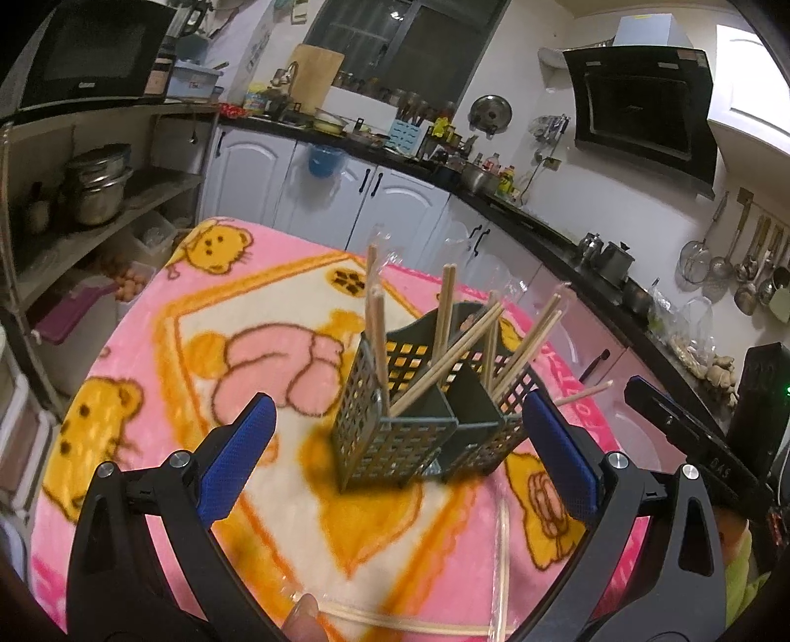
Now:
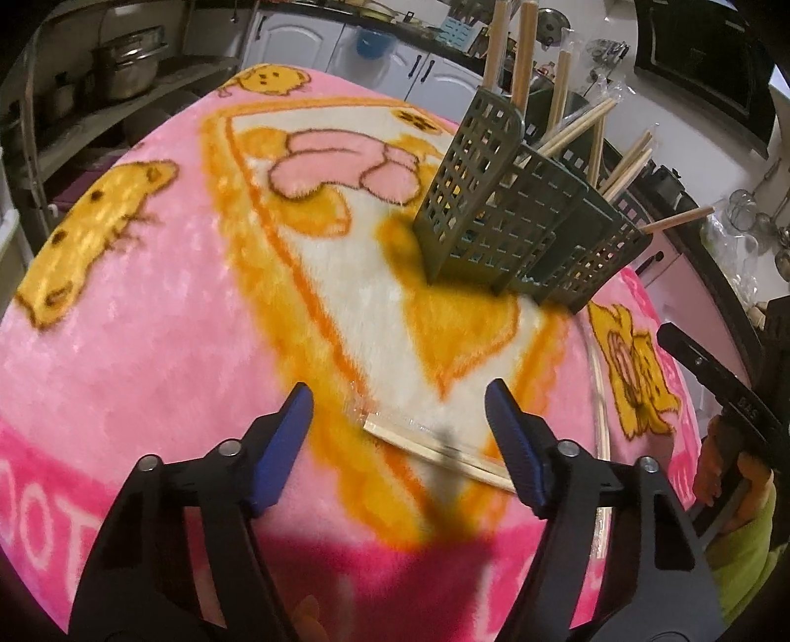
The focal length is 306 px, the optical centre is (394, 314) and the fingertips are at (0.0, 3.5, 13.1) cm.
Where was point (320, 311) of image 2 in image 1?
[260, 528]
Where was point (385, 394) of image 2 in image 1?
[307, 579]
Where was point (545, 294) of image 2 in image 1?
[451, 473]
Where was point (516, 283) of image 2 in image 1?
[419, 476]
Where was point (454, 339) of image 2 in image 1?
[359, 534]
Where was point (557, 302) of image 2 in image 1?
[466, 473]
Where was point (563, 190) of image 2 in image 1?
[435, 428]
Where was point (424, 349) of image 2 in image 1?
[335, 546]
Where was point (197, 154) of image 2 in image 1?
[155, 374]
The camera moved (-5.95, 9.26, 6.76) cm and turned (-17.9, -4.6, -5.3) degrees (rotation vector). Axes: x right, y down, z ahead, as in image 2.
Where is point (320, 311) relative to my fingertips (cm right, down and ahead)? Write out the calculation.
Same point in image 1: (260, 528)
Lens distortion: too large to triangulate
Estimated depth ~ 15.4 cm
Right of the camera = (x - centre x) * depth / focal length = (320 - 394) * 15.4 / 306 = -3.7 cm
Down from the camera = (y - centre y) * depth / focal length = (311 - 314) * 15.4 / 306 = -0.2 cm
From the fingertips = (right, down, depth) - fingertips = (-3.7, -0.2, 15.4) - (0.0, 3.5, 13.1) = (-3.7, -3.7, 2.3) cm
Is that point where the fingertips would close? no
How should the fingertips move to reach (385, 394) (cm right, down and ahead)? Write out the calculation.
Same point in image 1: (307, 579)
Lens distortion: too large to triangulate
Estimated depth ~ 14.1 cm
Right of the camera = (x - centre x) * depth / focal length = (385 - 394) * 14.1 / 306 = -0.4 cm
Down from the camera = (y - centre y) * depth / focal length = (394 - 314) * 14.1 / 306 = 3.7 cm
From the fingertips = (right, down, depth) - fingertips = (-0.4, 3.7, 14.1) - (0.0, 3.5, 13.1) = (-0.4, 0.2, 1.0) cm
Is that point where the fingertips would close? maybe
